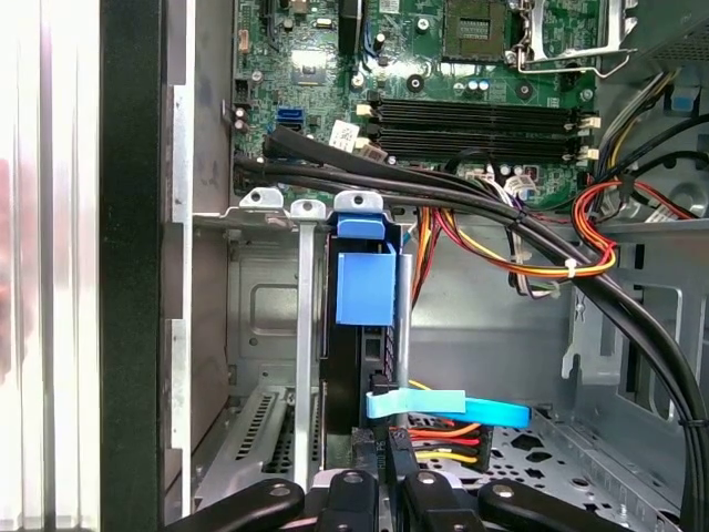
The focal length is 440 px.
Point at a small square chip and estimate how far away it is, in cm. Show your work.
Position in the image: (473, 28)
Endpoints: (443, 31), (504, 31)
Size in pixels = 504 - 443 = 61 px
Actual size: about 4.1 cm
Depth = focal length * actual size / size in pixels = 440 * 4.1 / 61 = 29.6 cm
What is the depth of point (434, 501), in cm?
9.9
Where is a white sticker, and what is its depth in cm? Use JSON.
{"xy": [343, 137], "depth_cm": 23.6}
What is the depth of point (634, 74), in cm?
29.7
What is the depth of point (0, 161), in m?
0.30
